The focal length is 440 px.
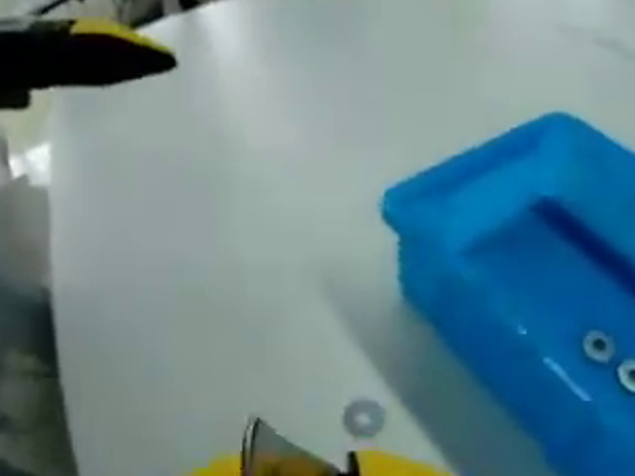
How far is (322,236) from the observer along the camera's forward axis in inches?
9.17

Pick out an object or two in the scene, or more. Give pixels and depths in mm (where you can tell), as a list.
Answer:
- loose washer (366, 416): 160 mm
- tweezers (262, 454)

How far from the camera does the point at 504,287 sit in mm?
190

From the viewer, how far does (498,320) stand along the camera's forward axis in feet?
0.43

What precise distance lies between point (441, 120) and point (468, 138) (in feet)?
0.10

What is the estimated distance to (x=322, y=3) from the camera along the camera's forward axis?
561 mm

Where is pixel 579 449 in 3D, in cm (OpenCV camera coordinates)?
(8.5, 6.9, 11.3)

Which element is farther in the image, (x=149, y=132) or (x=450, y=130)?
(x=149, y=132)

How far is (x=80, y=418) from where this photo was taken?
0.17 meters

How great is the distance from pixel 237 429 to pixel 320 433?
34mm

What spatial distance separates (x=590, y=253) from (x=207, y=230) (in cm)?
20.8

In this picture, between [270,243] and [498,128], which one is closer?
[270,243]

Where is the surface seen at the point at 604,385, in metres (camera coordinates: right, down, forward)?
(0.118, 0.061, 0.146)

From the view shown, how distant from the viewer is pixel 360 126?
12.07 inches

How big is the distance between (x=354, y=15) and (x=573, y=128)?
39.4 cm

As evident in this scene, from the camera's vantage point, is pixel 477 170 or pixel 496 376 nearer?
pixel 496 376

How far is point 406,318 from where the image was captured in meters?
0.19

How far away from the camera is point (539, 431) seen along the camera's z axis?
13.3 centimetres
